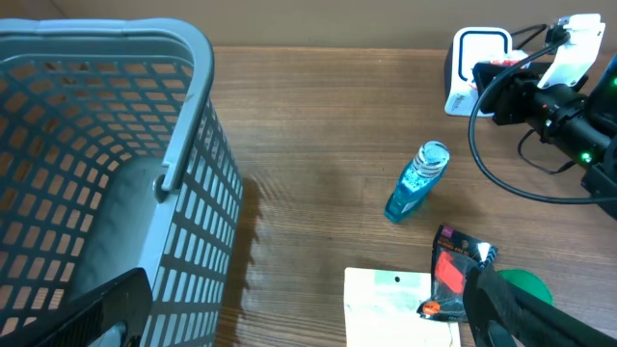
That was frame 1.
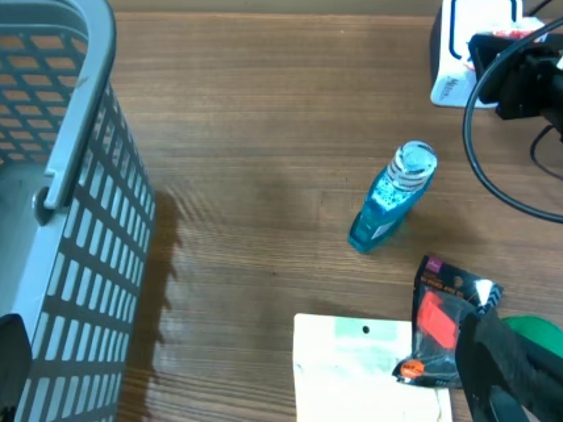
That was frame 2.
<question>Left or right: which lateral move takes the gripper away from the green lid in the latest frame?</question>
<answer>left</answer>
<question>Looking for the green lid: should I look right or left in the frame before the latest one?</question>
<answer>right</answer>
